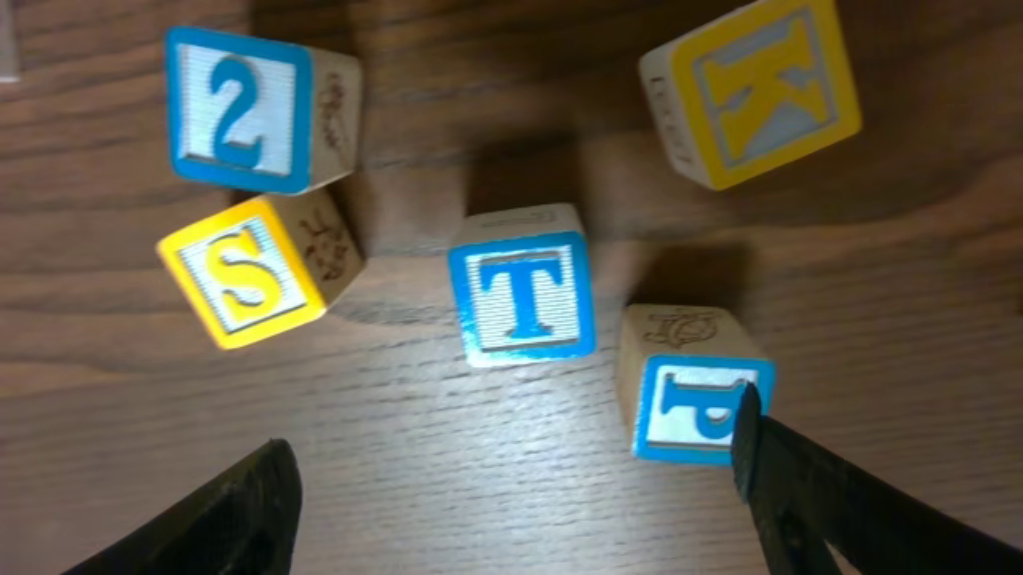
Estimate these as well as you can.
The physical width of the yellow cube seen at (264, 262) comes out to 1.6in.
